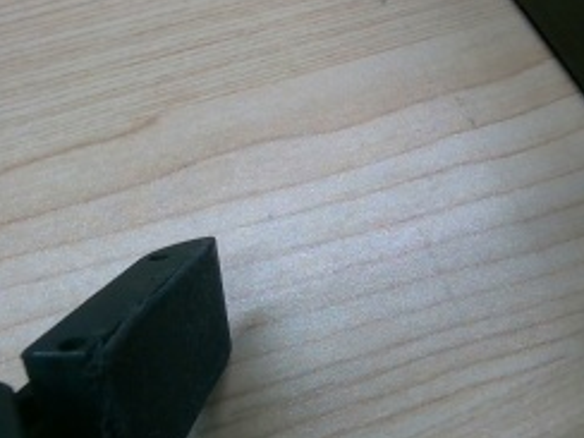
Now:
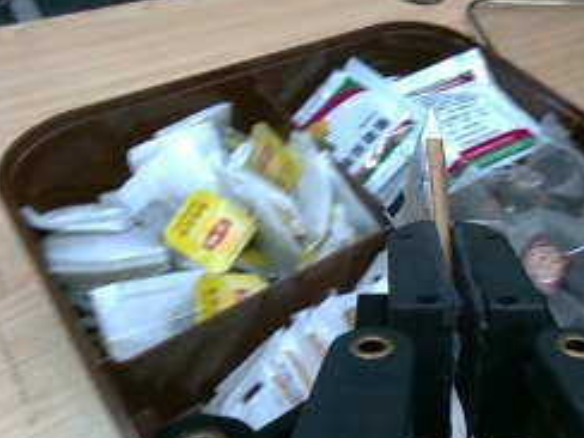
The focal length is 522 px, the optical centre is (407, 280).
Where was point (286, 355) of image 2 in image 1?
out of view
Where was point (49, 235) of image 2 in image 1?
out of view
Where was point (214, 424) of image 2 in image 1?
on the gripper
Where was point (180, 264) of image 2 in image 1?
out of view
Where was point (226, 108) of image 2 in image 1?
out of view
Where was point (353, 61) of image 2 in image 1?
out of view
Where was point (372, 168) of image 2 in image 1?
out of view
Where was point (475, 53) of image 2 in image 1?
out of view
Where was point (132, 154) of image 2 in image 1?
out of view
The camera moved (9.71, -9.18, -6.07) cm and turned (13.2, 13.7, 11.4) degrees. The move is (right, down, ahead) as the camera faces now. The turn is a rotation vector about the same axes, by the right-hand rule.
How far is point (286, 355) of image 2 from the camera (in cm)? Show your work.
In image 1: out of view, so can't triangulate
Depth by eye ~ 19.1 cm
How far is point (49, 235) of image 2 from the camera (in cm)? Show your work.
In image 1: out of view, so can't triangulate
Depth by eye ~ 20.7 cm
